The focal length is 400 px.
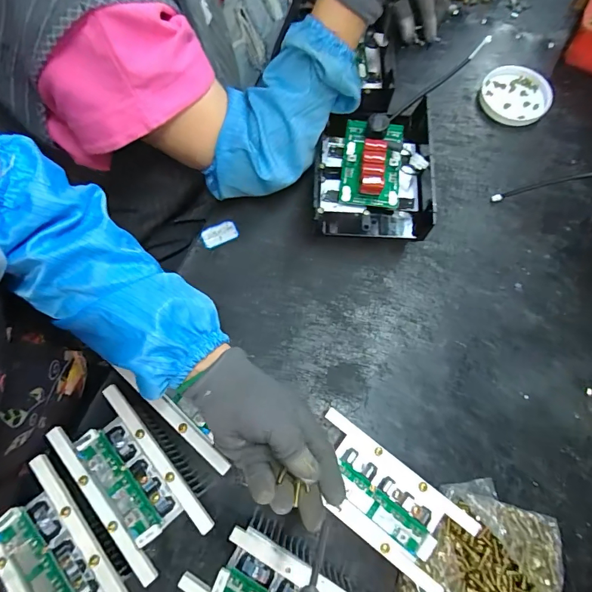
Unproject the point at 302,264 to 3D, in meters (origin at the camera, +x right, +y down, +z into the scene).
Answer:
(0.009, -0.043, 0.538)

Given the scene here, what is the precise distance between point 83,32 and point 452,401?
0.525 metres

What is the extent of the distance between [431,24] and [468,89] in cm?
11.8

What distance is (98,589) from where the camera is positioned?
0.385 m

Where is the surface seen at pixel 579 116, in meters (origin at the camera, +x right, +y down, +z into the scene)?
(0.434, -0.276, 0.612)

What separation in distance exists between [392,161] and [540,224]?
0.237 meters

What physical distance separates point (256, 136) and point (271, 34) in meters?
0.342

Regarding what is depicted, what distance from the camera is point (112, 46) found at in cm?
34.0

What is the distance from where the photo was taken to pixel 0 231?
0.273 metres

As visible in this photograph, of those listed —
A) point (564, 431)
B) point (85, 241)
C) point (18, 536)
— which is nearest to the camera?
point (85, 241)

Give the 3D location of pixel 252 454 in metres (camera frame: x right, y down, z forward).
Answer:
(-0.037, 0.136, 0.343)

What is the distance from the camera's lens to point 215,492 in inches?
17.78

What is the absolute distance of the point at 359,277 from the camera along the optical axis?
527 mm

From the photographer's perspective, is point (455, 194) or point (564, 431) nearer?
point (564, 431)

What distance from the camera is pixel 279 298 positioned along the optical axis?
52.1cm

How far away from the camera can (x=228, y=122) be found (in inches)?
17.43

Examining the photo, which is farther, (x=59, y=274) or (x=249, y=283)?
(x=249, y=283)

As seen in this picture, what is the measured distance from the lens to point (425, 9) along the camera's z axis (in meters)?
0.612

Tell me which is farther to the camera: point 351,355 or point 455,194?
point 455,194

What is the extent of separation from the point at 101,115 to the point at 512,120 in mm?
577

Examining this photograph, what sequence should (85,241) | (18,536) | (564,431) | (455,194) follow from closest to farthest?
(85,241) → (18,536) → (564,431) → (455,194)

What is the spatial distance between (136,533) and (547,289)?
1.829ft

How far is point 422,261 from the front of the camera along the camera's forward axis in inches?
21.12
